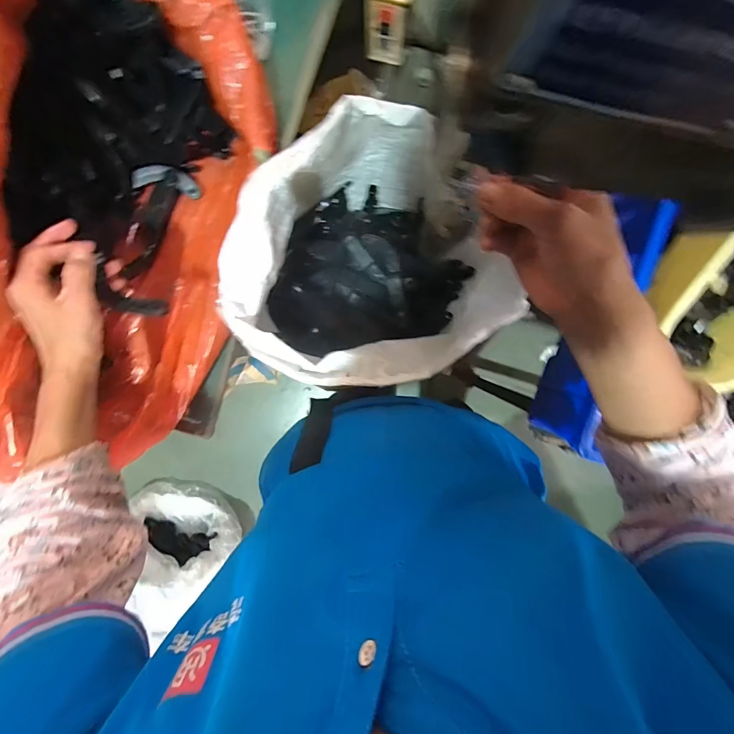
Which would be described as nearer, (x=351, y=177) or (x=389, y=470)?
(x=389, y=470)

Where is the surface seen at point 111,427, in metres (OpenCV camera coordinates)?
(-0.332, 0.079, 0.495)

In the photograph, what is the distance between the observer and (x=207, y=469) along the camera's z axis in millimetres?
1461

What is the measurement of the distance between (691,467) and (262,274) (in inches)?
17.61

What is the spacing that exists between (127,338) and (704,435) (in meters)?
0.652

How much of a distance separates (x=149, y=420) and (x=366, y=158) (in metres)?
0.509

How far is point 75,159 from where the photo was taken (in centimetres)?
47.0

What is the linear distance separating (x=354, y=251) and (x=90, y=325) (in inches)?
17.35

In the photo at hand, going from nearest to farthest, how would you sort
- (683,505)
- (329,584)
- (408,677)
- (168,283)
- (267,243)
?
(408,677)
(329,584)
(683,505)
(267,243)
(168,283)

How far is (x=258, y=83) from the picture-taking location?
446 mm

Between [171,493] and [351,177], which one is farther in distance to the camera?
[171,493]

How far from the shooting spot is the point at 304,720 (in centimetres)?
14.8

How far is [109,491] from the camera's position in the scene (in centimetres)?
37.2

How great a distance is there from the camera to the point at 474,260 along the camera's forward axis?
665mm

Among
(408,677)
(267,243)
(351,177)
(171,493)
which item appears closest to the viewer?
(408,677)

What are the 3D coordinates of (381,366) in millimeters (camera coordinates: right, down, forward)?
(18, 0, 480)

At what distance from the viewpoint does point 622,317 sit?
248 millimetres

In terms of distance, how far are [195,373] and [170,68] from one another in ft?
1.194

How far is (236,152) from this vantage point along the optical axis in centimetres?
50.5

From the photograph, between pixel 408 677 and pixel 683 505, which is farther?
pixel 683 505

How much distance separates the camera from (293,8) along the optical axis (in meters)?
0.478

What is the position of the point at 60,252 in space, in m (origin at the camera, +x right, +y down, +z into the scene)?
(-0.304, -0.113, 0.377)

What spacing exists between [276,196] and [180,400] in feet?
0.966
